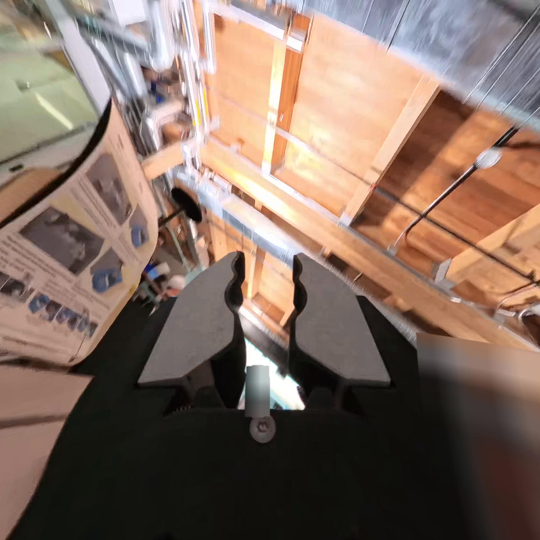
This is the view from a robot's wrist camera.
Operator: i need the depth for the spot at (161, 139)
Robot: 3.10 metres
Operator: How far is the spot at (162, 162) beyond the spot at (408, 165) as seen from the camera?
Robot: 0.85 metres
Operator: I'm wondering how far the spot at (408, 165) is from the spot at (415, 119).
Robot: 0.58 metres
